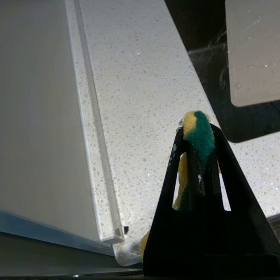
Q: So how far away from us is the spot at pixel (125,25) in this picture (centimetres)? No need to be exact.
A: 46 cm.
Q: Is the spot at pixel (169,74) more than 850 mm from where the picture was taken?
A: No.
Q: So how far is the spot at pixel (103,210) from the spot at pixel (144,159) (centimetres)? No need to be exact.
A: 8 cm.
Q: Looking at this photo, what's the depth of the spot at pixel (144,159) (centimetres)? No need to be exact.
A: 33 cm.
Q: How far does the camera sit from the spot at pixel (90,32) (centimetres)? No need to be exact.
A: 46 cm.
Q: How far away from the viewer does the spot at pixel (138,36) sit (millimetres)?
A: 444 mm.
